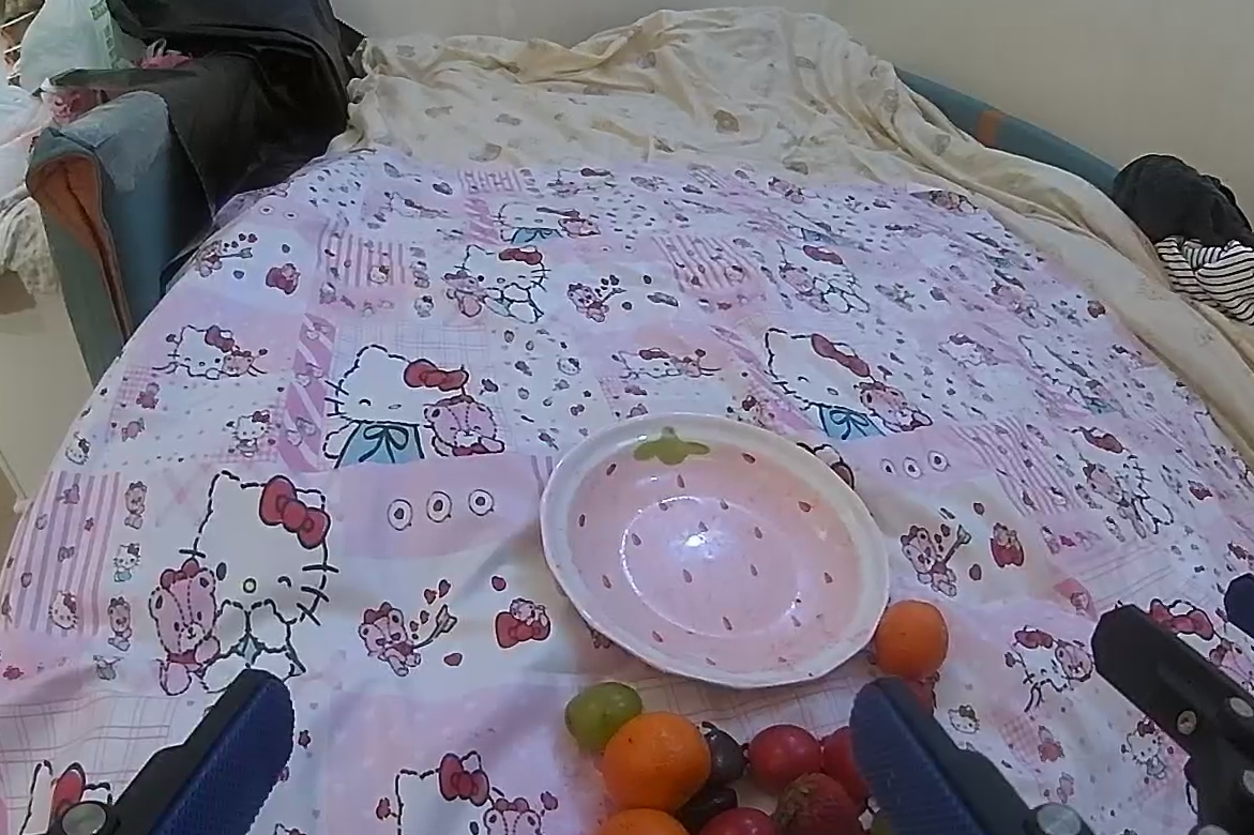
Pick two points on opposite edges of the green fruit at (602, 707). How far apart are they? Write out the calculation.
Actual size: about 3.2 cm
Edges: (573, 737), (626, 685)
Apparent size = sqrt((626 - 573)^2 + (737 - 685)^2) = 74 px
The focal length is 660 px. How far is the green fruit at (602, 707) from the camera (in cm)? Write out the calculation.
Distance = focal length * actual size / apparent size = 660 * 3.2 / 74 = 28.5 cm
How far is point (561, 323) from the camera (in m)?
0.521
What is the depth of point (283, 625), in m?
0.300
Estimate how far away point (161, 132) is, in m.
0.452
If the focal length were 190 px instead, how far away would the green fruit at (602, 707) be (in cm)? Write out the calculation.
Distance = focal length * actual size / apparent size = 190 * 3.2 / 74 = 8.2 cm
